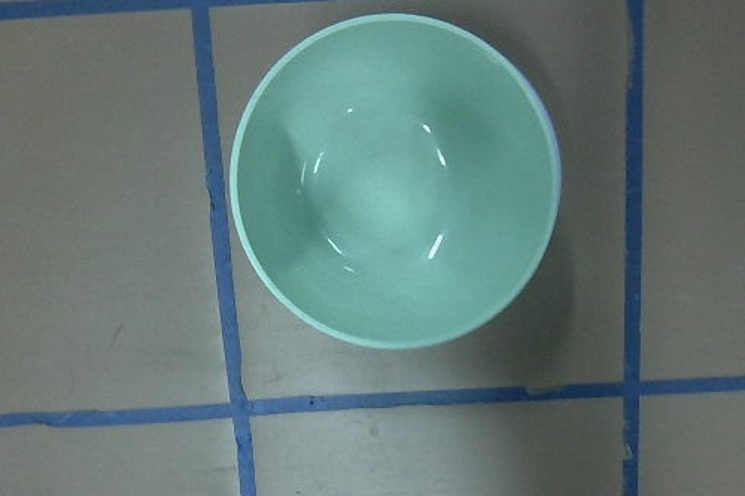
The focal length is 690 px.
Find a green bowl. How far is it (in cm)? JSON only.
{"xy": [395, 157], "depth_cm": 39.0}
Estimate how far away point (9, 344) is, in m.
0.42
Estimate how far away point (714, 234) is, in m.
0.41
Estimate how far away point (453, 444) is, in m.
0.43
